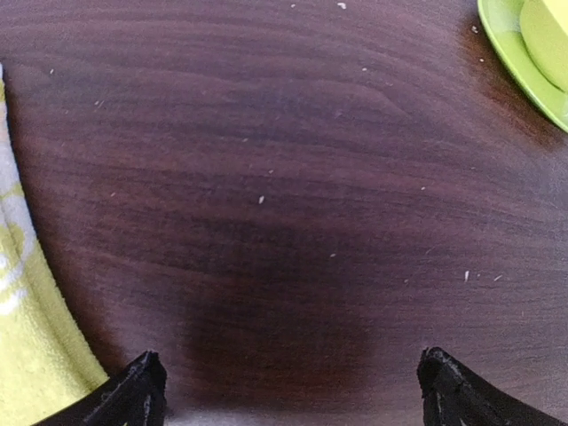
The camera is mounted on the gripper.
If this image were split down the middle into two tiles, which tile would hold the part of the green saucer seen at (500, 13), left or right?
right

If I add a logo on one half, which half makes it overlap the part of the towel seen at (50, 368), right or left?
left

